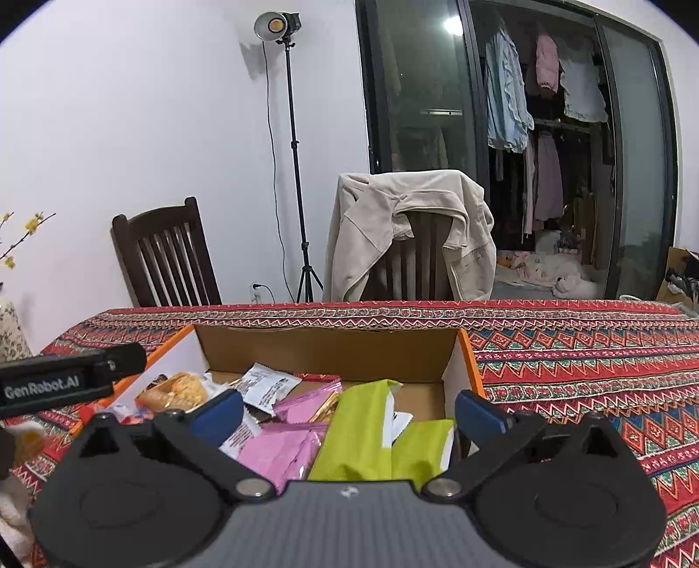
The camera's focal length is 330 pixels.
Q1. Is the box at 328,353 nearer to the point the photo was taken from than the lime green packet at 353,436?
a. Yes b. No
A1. b.

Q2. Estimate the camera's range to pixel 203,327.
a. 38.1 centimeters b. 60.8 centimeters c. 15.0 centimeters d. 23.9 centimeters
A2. a.

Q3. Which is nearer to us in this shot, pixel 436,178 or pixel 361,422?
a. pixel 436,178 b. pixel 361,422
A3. b.

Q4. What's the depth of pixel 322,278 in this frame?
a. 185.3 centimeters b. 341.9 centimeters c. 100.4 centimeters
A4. a.

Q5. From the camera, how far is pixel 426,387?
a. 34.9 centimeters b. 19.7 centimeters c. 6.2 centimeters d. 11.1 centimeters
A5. a.

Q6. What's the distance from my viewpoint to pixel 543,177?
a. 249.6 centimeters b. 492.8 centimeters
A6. a.

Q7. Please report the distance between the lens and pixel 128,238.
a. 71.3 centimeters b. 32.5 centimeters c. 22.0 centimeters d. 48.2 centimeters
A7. a.

